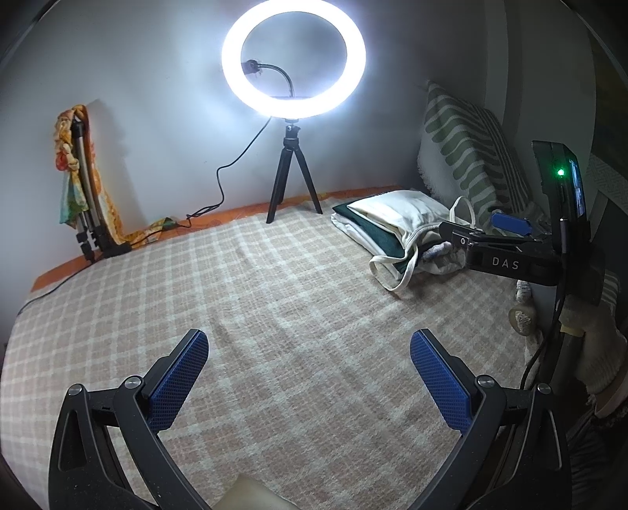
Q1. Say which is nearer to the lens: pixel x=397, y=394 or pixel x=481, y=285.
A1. Pixel x=397, y=394

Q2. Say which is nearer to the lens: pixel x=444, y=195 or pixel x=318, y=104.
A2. Pixel x=318, y=104

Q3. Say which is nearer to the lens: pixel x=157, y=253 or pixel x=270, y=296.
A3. Pixel x=270, y=296

